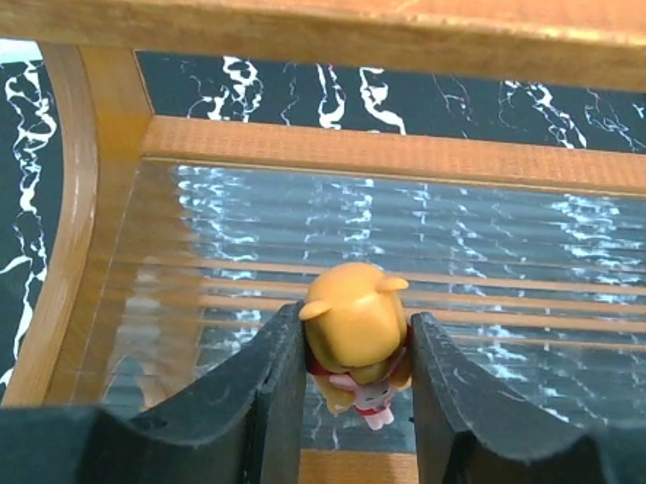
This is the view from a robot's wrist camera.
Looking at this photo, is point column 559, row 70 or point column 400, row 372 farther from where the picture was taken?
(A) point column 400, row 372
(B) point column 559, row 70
(A) point column 400, row 372
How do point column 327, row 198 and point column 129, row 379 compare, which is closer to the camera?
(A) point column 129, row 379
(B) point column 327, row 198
(A) point column 129, row 379
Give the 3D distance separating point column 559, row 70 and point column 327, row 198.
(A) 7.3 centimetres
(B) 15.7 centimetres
(B) 15.7 centimetres
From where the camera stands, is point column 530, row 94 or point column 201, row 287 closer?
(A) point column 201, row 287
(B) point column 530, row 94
(A) point column 201, row 287
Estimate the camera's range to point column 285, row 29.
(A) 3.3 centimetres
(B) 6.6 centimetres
(B) 6.6 centimetres
